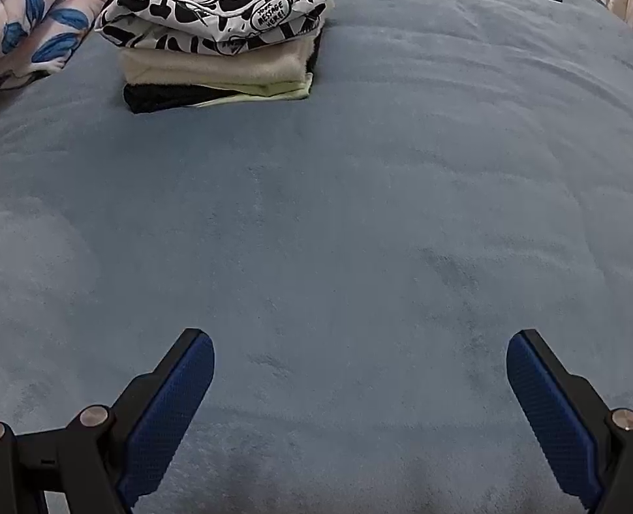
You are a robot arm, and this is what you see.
depth of the blue bed at <389, 209> ... 363 mm
direct distance the blue bed at <389, 209>–the spot at <55, 21> ... 766 mm
the spot at <55, 110> camera distance ... 516 mm
camera range to the spot at <75, 299> ... 322 mm
the spot at <209, 25> depth estimate ... 396 mm
the spot at <55, 21> depth ... 580 mm
the spot at <281, 146> depth (from camera) ... 418 mm
Euclidean distance the spot at <75, 299> to the spot at <209, 25> ... 326 mm
